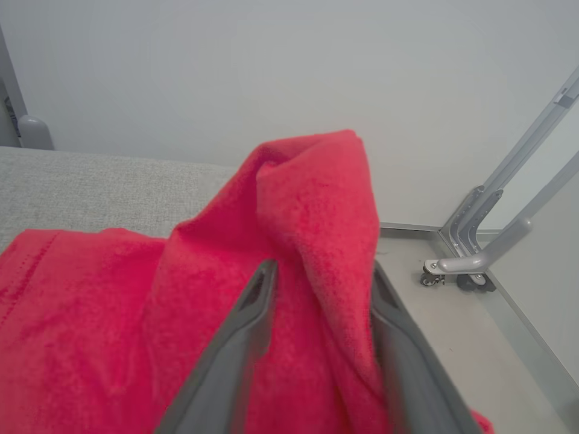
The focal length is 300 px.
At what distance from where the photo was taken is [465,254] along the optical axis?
79.1 cm

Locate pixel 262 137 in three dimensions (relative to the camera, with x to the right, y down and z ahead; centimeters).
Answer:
(-5.0, -14.5, 57.2)

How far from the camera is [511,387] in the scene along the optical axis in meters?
0.580

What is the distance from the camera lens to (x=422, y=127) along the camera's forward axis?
604 mm

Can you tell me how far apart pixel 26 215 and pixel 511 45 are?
703mm

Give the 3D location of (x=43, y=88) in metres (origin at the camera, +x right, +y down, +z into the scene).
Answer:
(-0.363, -0.189, 0.473)

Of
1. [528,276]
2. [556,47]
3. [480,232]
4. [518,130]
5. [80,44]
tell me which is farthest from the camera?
[480,232]

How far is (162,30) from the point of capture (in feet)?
1.457

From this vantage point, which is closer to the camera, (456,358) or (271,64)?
(271,64)

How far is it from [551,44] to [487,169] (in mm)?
278

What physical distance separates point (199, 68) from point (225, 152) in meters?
0.148

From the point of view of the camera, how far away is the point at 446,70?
20.84 inches

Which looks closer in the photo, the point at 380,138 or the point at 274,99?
the point at 274,99

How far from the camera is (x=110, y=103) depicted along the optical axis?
0.501 meters

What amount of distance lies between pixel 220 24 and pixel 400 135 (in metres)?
0.377

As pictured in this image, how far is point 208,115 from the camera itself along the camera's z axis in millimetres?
533

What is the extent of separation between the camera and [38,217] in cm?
19.6

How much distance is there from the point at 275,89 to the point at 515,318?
0.827 meters

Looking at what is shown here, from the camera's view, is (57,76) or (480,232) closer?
(57,76)

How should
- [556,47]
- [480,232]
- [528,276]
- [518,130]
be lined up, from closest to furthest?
[556,47], [528,276], [518,130], [480,232]

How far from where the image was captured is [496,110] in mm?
594

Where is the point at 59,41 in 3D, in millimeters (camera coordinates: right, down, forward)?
(-312, -238, 436)

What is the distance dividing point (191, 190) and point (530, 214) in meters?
0.670
